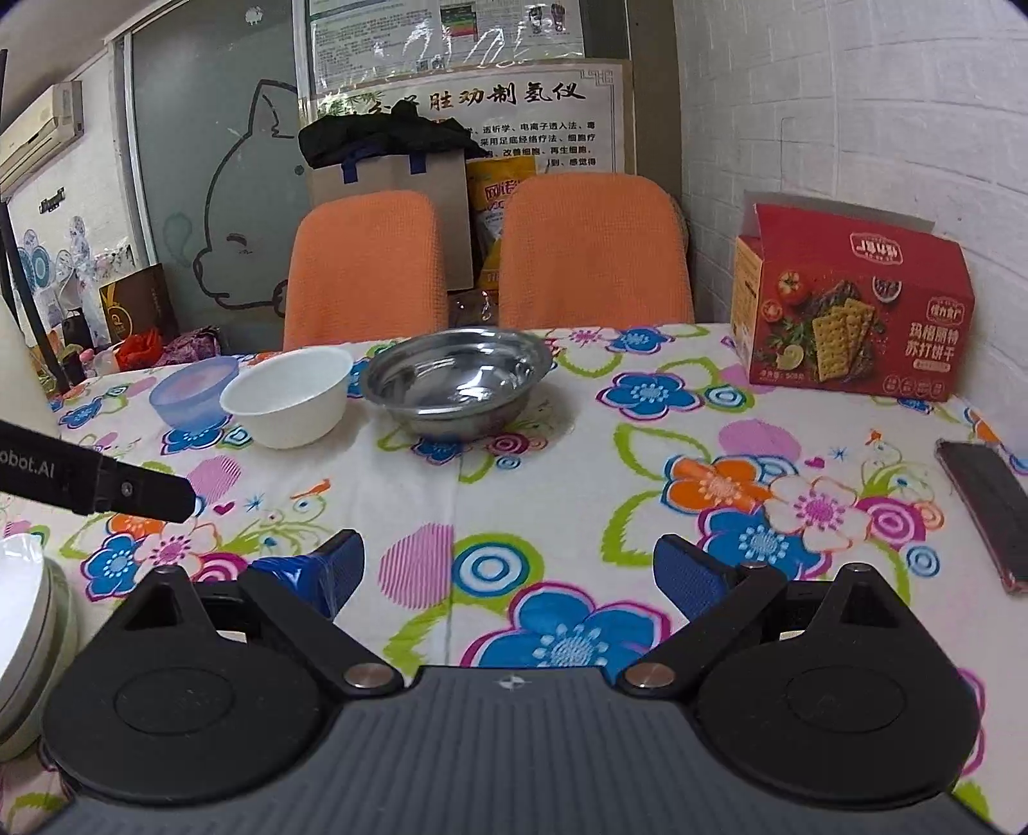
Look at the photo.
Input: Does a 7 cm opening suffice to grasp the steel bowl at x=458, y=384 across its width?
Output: no
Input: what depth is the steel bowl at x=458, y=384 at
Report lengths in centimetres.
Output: It's roughly 39.3 cm from the lens.
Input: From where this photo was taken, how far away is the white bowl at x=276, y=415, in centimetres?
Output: Close to 32.1 cm.
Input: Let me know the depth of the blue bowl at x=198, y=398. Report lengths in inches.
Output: About 14.5 in.
